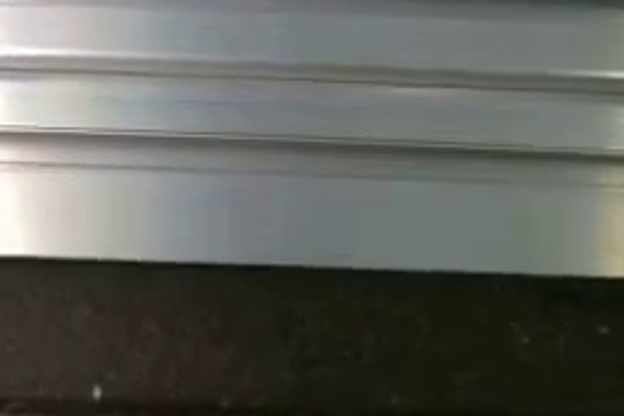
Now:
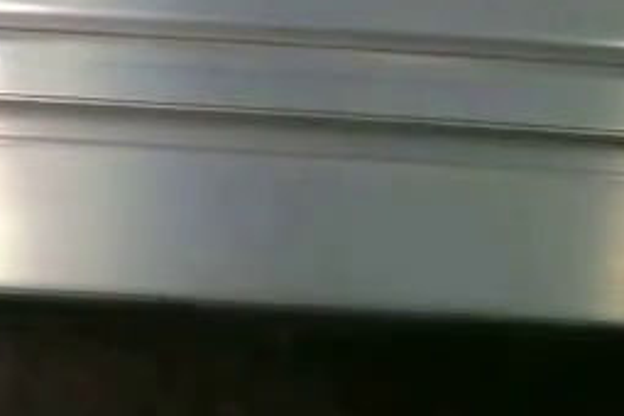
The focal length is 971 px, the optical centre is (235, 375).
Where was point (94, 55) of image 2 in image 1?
[118, 101]
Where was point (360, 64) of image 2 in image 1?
[370, 102]
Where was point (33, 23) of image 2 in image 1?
[59, 73]
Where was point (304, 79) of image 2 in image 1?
[318, 118]
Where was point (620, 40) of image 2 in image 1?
[616, 72]
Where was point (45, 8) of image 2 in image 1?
[71, 59]
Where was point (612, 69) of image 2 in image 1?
[608, 99]
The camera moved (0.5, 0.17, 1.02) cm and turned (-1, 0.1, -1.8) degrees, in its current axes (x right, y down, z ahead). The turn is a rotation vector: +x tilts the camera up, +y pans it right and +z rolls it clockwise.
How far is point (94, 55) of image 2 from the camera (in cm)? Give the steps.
Same point in image 1: (118, 101)
Lens distortion: small
Corrected for the turn = (118, 101) rotated by (1, -0.1, 1.8) degrees = (125, 79)
Disparity in x = 125 - 94 = 31 px
Pixels from centre = 125 - 235 = -110 px
Depth = (focal length * move right - pixels from centre * move ahead) / disparity = (971 * 0.5 - (-110) * 1.02) / 31 = (485.5 - (-112.2)) / 31 = 597.7 / 31 = 19.3 cm
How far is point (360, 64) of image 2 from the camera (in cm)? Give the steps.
Same point in image 1: (370, 102)
Lens distortion: small
Corrected for the turn = (370, 102) rotated by (1, -0.1, 1.8) degrees = (378, 88)
Disparity in y = 88 - 64 = 24 px
Pixels from centre = 88 - 375 = -287 px
Depth = (focal length * move down - pixels from centre * move ahead) / disparity = (971 * 0.17 - (-287) * 1.02) / 24 = (165.07 - (-292.74)) / 24 = 457.81 / 24 = 19.1 cm
